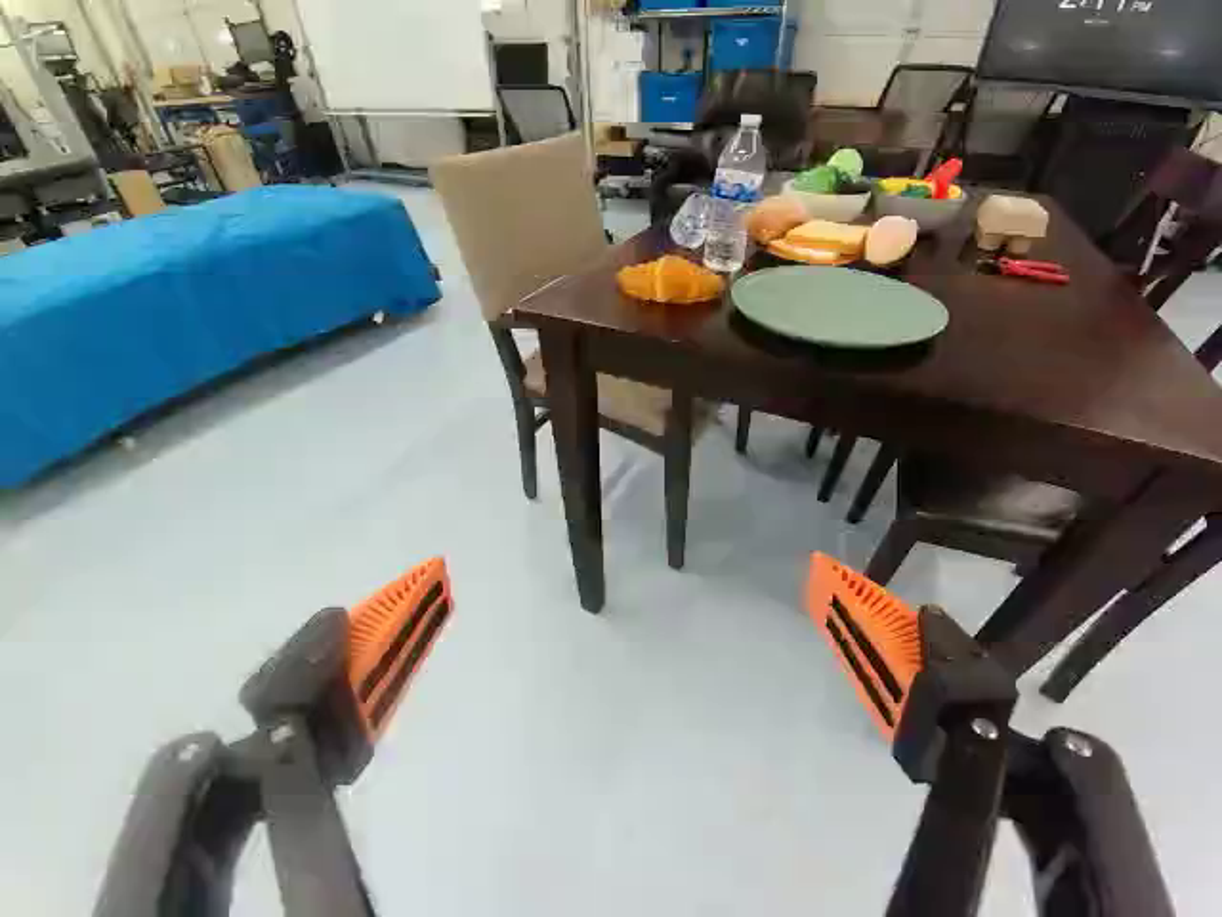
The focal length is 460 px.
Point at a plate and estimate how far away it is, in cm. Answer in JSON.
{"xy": [839, 308], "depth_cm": 57.2}
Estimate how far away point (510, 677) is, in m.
0.941
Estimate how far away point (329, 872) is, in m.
0.079
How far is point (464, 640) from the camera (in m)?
1.002
